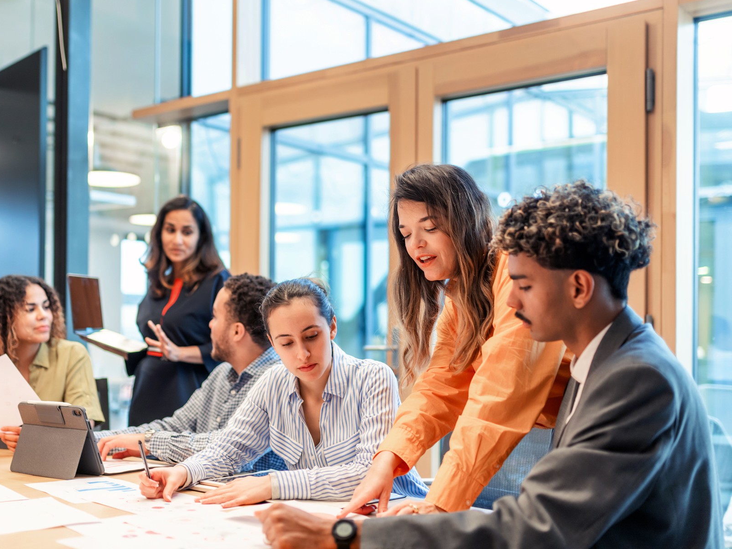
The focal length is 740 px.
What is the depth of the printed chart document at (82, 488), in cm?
178.8
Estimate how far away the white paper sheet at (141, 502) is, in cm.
163.1
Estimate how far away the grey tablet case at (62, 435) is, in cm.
195.5
